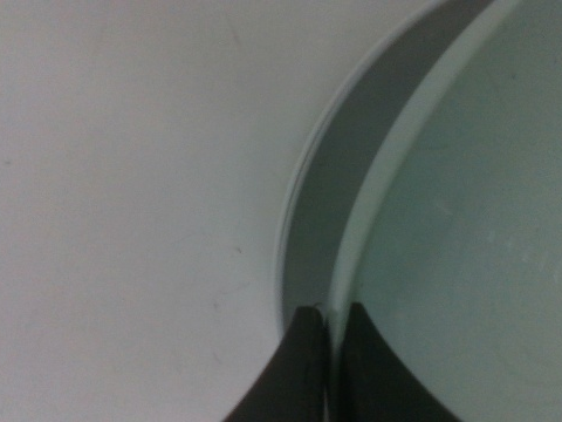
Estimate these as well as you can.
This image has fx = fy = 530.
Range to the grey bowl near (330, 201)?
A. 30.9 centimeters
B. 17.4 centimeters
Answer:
B. 17.4 centimeters
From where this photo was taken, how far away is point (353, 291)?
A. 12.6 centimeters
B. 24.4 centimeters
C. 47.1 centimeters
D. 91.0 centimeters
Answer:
A. 12.6 centimeters
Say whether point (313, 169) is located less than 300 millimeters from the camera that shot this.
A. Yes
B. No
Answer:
A. Yes
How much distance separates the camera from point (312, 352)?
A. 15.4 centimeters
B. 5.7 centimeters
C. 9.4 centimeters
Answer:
C. 9.4 centimeters
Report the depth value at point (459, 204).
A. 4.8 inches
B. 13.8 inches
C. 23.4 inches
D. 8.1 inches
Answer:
A. 4.8 inches
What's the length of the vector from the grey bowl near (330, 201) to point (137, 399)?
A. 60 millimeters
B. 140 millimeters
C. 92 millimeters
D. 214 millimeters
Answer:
C. 92 millimeters
